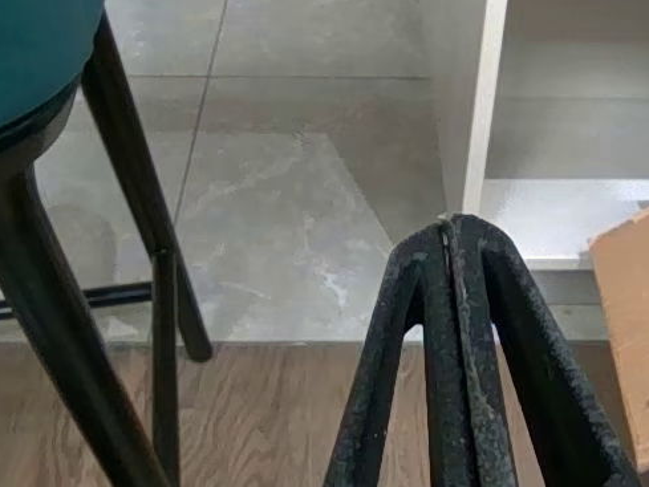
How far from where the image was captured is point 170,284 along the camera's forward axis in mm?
805

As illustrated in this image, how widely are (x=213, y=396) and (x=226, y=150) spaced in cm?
46.4

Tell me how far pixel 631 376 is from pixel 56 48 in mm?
573

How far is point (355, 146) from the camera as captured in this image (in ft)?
4.230

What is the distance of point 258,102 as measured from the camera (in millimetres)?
1382

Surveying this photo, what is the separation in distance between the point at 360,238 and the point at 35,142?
76.3cm

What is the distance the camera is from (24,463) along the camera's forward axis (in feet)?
2.906

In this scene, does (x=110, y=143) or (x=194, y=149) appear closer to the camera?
(x=110, y=143)

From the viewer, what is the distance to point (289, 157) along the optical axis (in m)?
1.270

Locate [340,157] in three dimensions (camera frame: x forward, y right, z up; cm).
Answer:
(126.7, 2.6, 12.6)

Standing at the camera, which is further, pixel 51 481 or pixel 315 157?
pixel 315 157

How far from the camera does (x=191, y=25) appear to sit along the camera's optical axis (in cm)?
157.3

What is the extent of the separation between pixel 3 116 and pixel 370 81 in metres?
1.102

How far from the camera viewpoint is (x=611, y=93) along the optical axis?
1.159 metres

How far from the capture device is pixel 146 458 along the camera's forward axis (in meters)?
0.554

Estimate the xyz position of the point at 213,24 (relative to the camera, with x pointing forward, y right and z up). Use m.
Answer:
(1.580, -0.198, 0.394)

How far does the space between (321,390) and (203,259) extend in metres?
0.265

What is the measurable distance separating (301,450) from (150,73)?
0.802 meters

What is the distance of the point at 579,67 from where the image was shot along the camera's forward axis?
1.160 metres

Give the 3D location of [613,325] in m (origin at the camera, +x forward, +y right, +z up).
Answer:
(0.791, 0.274, -0.078)

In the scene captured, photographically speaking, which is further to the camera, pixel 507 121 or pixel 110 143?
pixel 507 121
